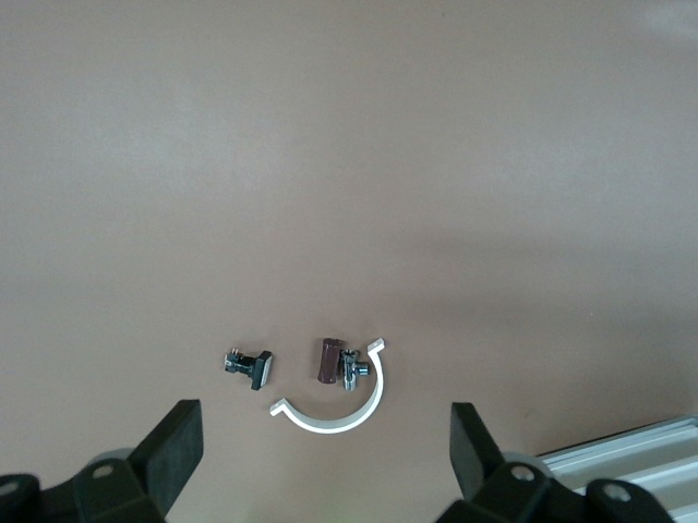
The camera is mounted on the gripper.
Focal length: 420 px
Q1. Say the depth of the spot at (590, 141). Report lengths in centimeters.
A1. 59.8 cm

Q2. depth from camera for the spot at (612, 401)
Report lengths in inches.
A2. 26.5 in

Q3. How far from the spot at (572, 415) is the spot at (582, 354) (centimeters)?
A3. 10.4 cm

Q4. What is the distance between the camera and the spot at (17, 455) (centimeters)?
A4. 64.2 cm

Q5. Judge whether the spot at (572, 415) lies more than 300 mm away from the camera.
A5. Yes

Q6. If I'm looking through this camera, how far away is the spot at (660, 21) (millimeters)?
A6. 573 mm

